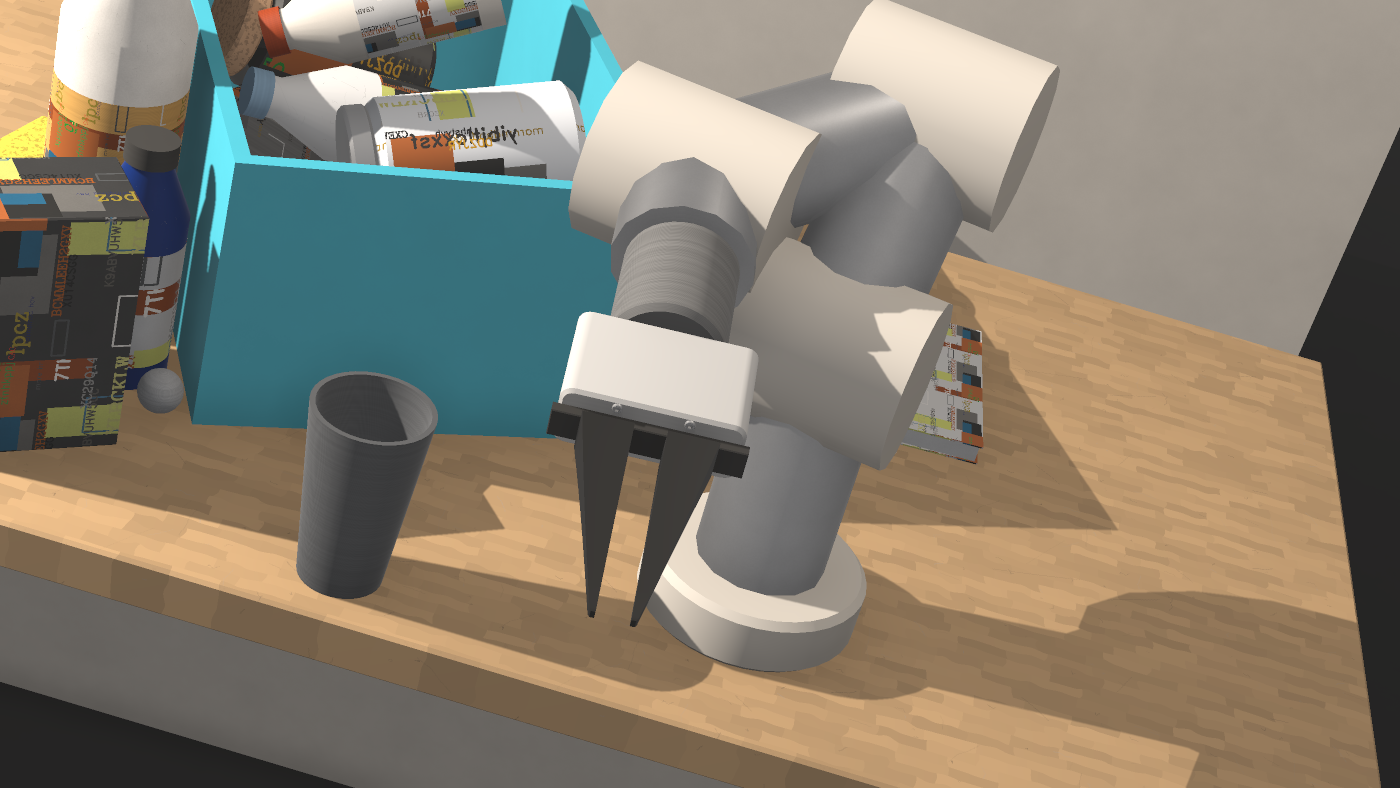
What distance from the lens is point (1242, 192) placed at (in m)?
1.857

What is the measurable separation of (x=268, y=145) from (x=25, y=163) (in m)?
0.296

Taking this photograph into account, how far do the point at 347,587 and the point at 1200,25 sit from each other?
84.9 centimetres

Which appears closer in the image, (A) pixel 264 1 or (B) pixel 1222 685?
(B) pixel 1222 685

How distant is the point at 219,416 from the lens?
1378 millimetres

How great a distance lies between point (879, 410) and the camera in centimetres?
122.4

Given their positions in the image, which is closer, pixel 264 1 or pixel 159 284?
pixel 159 284

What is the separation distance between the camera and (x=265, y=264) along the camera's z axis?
4.362 ft

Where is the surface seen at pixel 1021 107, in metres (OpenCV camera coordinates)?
(0.165, -0.147, 1.250)

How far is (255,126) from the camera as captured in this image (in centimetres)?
156.6

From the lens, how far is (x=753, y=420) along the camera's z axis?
1.273 m

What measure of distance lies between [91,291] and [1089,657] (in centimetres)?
59.5

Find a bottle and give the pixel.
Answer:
(372, 25)

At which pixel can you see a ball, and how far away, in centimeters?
[160,390], 136.0 centimeters

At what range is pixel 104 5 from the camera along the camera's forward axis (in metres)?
1.329

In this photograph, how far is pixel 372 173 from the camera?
1316 mm

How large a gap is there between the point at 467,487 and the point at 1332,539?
0.578 meters

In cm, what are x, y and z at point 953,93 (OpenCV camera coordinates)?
(13.1, -15.5, 125.6)

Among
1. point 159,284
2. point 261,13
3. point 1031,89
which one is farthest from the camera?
point 261,13
